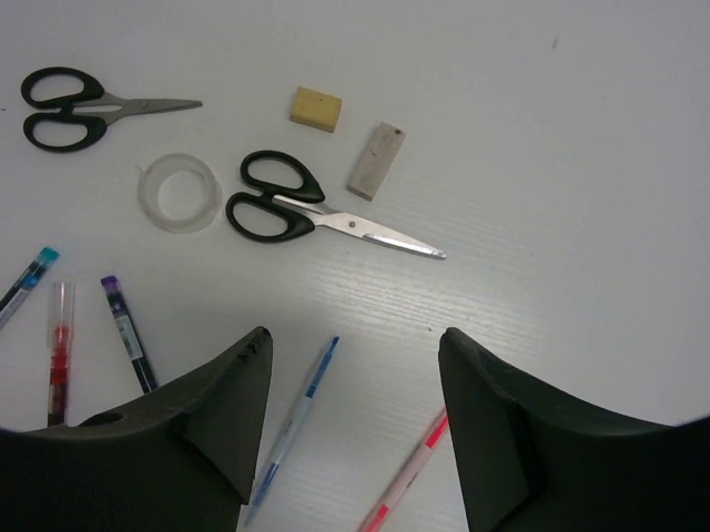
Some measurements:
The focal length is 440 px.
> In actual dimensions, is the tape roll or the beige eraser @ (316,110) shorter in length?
beige eraser
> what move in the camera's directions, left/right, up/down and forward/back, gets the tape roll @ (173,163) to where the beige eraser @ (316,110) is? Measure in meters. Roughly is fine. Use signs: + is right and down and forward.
(+0.09, -0.04, +0.01)
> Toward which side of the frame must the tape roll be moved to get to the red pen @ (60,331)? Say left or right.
left
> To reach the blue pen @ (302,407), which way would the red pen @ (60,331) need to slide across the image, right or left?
right
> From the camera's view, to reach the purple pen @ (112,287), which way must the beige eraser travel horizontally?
left
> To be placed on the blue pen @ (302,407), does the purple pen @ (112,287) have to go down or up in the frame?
down
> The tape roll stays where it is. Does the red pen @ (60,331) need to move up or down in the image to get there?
up
